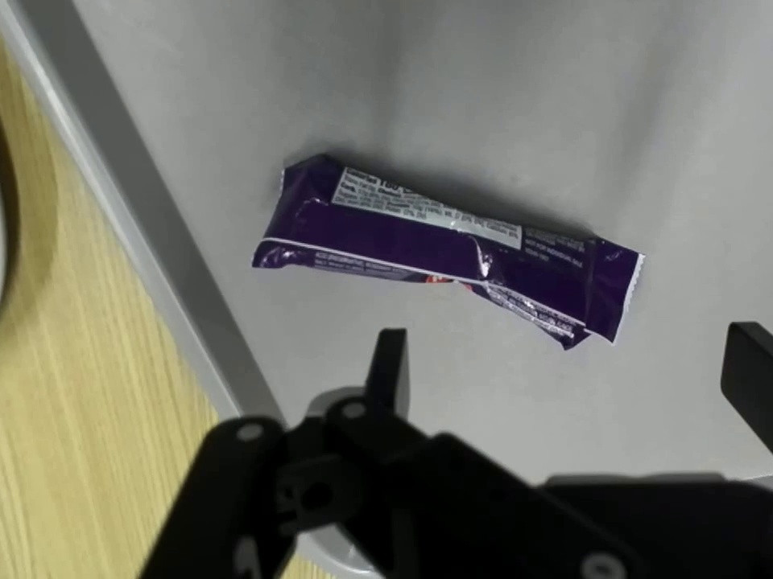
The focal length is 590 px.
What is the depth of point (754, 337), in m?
0.143
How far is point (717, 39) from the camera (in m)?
0.207
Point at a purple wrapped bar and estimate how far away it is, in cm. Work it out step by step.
Location: (443, 242)
Opposite edges: (276, 207), (629, 300)
Size in pixels = √((629 − 276)² + (300 − 207)²) = 365 px
True size ≈ 14.2 cm
Depth = focal length × true size ÷ size in pixels = 590 × 14.2 ÷ 365 = 23.0 cm
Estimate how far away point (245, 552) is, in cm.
8.3
